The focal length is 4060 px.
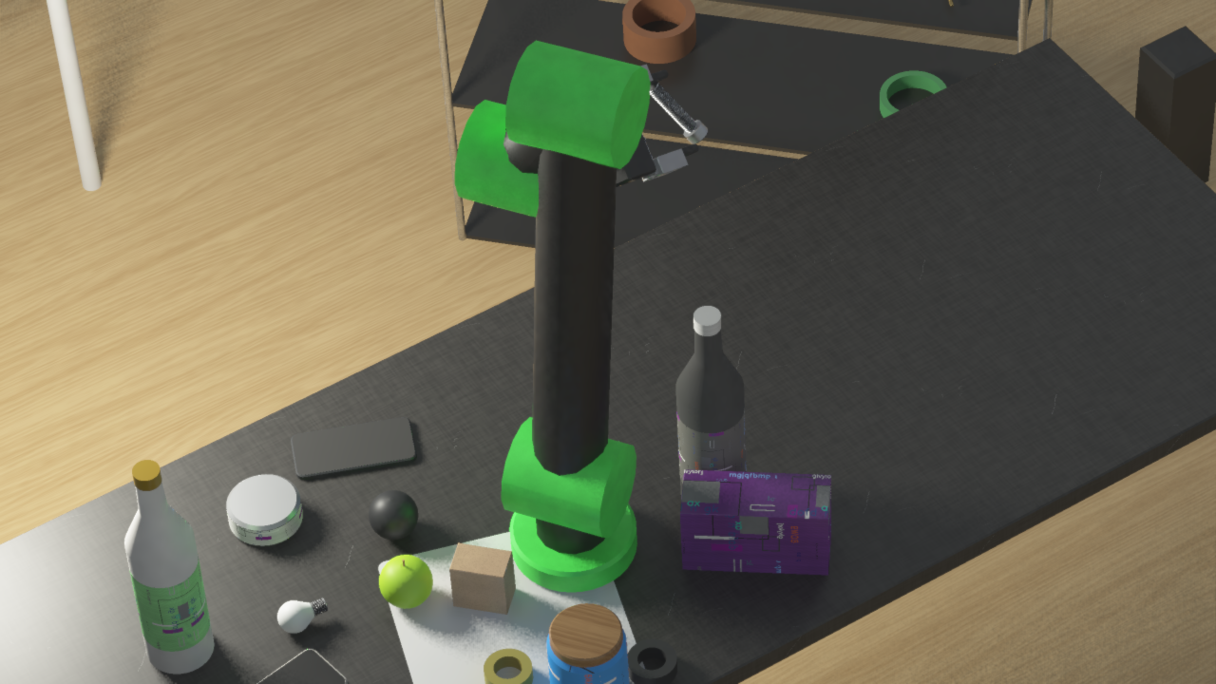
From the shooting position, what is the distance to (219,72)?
6.128 meters

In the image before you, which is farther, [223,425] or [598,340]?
[223,425]

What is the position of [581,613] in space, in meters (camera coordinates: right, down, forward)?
(-0.028, 0.294, 4.395)

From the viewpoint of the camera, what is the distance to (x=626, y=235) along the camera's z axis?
5.847 m

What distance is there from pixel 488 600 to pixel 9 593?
1.800 ft

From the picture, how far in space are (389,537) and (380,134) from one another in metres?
1.513

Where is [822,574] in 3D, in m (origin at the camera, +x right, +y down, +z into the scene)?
(0.241, 0.261, 4.567)

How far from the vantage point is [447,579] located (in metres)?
4.588

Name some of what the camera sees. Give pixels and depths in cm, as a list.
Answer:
- ball (393, 515): 459.2 cm
- box (483, 579): 451.1 cm

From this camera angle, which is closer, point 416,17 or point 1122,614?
point 1122,614

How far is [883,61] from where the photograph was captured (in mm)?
5688

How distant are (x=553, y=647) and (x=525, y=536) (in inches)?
9.53

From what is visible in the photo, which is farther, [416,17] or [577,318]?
[416,17]

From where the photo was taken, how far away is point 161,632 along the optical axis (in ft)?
14.635

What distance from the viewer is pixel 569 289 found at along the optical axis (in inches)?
169.97

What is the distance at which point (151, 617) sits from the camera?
4448 millimetres

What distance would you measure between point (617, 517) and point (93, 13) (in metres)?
2.001

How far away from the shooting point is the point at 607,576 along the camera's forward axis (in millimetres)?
4559
